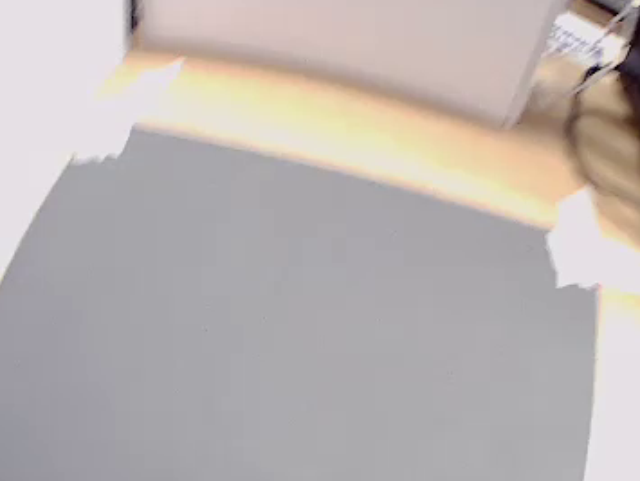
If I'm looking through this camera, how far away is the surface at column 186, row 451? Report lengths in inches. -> 9.0 in.
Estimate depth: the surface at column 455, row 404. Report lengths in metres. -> 0.254 m.
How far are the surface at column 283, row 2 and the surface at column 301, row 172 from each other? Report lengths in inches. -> 5.5 in.
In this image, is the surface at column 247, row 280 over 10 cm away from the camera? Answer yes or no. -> Yes.
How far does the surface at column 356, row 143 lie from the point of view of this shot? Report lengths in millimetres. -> 360 mm.
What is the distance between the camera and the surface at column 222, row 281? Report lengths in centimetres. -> 29.0 cm.
